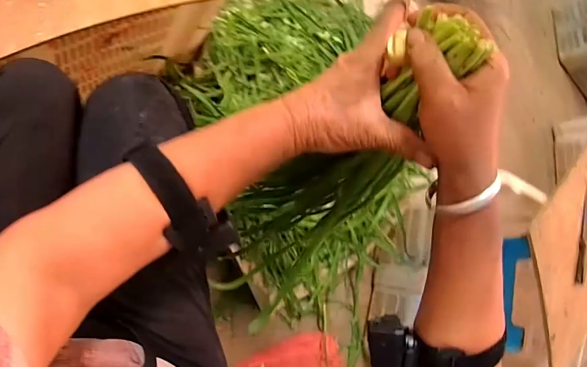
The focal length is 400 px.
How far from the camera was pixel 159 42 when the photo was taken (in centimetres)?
58.4

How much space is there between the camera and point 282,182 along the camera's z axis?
444 millimetres

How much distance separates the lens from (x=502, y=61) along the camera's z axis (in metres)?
0.231

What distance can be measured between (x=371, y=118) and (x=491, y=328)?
0.589ft

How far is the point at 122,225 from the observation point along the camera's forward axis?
0.230m

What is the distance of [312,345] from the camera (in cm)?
89.1

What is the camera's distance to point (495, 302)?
270 mm

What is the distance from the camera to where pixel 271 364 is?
83.7 centimetres

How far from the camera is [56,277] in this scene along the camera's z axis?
7.63 inches

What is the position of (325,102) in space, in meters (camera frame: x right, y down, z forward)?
(0.023, -0.057, 0.281)

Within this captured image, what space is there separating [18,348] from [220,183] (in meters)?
0.159

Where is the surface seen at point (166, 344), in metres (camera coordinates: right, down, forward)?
(-0.120, 0.154, 0.351)

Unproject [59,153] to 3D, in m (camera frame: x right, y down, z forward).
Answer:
(-0.227, -0.036, 0.349)

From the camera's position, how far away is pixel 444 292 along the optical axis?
0.901ft
